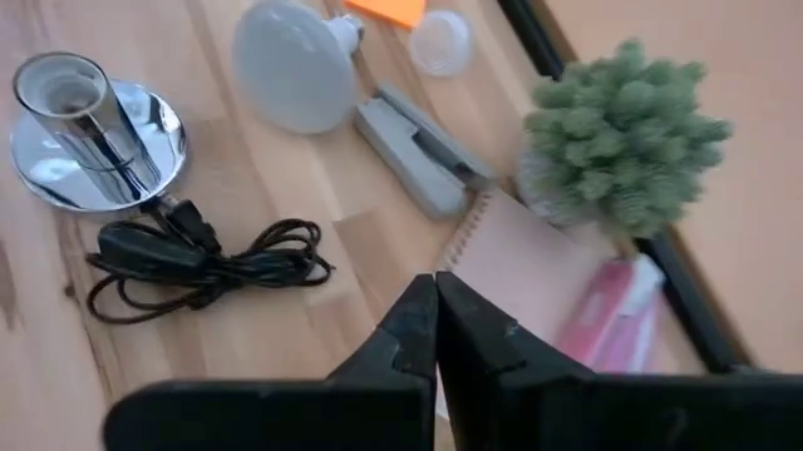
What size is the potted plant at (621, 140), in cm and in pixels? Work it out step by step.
True size ≈ 11.9 cm
Edges: (537, 111), (704, 170)
Size in the image = √((704 - 537)² + (170 - 111)²) = 177 px
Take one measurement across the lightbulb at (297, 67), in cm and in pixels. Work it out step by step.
True size ≈ 9.1 cm
Edges: (232, 55), (355, 78)
Size in the image = √((355 - 232)² + (78 - 55)²) = 125 px
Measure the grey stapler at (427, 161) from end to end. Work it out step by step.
True size ≈ 11.0 cm
Edges: (368, 102), (465, 199)
Size in the image = √((465 - 368)² + (199 - 102)²) = 137 px
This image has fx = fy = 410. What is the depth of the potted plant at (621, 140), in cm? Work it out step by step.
Distance from the camera = focal length × true size / size in the image = 410 × 11.9 / 177 = 27.6 cm
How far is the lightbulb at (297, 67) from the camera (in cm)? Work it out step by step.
Distance from the camera = focal length × true size / size in the image = 410 × 9.1 / 125 = 29.8 cm
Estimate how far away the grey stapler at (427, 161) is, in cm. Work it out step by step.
Distance from the camera = focal length × true size / size in the image = 410 × 11.0 / 137 = 32.9 cm
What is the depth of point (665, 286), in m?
0.379
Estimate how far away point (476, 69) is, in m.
0.408
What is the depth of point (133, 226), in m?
0.258
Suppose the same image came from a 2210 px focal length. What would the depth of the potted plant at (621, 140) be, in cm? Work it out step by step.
Distance from the camera = focal length × true size / size in the image = 2210 × 11.9 / 177 = 148.6 cm
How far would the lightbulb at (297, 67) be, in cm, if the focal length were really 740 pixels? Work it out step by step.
Distance from the camera = focal length × true size / size in the image = 740 × 9.1 / 125 = 53.9 cm
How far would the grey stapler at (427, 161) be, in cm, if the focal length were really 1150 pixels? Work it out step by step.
Distance from the camera = focal length × true size / size in the image = 1150 × 11.0 / 137 = 92.3 cm
